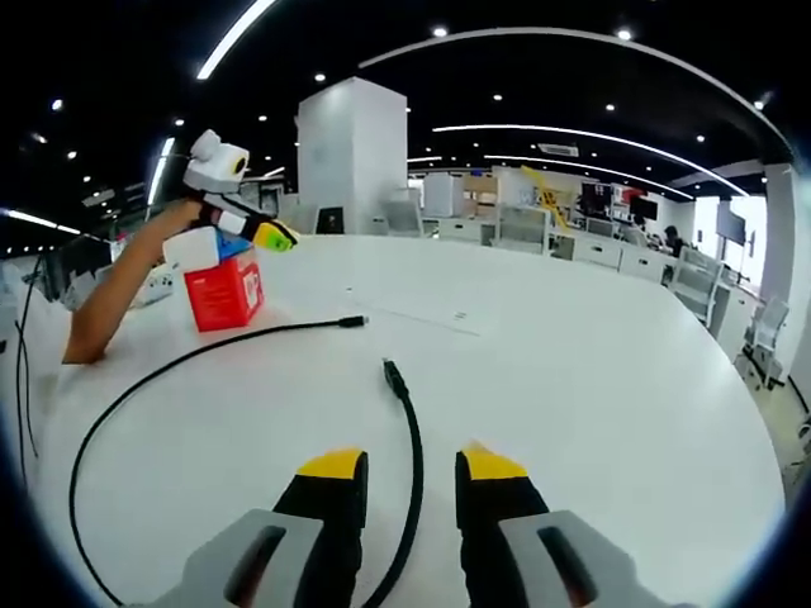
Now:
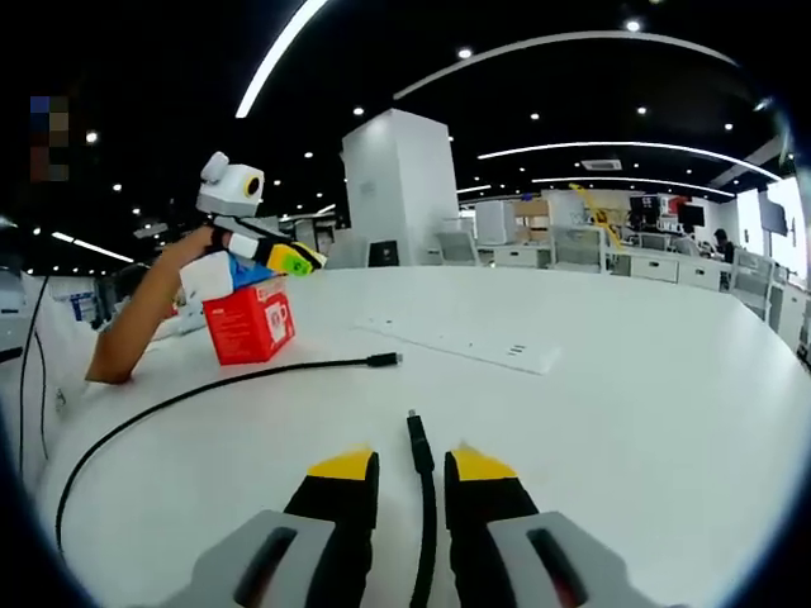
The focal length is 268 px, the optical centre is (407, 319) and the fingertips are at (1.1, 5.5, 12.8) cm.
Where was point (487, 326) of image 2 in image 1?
[436, 295]
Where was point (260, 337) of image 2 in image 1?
[240, 304]
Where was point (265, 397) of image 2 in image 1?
[248, 361]
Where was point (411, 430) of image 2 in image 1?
[387, 370]
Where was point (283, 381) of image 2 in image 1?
[264, 344]
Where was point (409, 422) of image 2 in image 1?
[385, 365]
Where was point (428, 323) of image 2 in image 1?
[385, 291]
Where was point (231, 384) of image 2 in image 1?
[214, 349]
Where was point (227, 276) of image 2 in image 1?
[213, 249]
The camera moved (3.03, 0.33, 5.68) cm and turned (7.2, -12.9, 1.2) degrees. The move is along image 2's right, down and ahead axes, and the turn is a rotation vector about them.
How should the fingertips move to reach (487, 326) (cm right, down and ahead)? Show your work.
Same point in image 1: (436, 295)
Lens distortion: too large to triangulate
Estimated depth ≈ 33.7 cm
Right of the camera ≈ 10.3 cm
Down from the camera ≈ 0.8 cm
Offset = (right, down, depth) - fingertips = (10.3, 0.8, 33.7) - (1.1, 5.5, 12.8) = (9.2, -4.7, 20.9) cm
Would the fingertips close on that exact spot? no
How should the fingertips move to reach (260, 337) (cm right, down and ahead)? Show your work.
Same point in image 1: (240, 304)
Lens distortion: too large to triangulate
Estimated depth ≈ 29.2 cm
Right of the camera ≈ -18.0 cm
Down from the camera ≈ 2.2 cm
Offset = (right, down, depth) - fingertips = (-18.0, 2.2, 29.2) - (1.1, 5.5, 12.8) = (-19.1, -3.3, 16.4) cm
Would the fingertips close on that exact spot? no
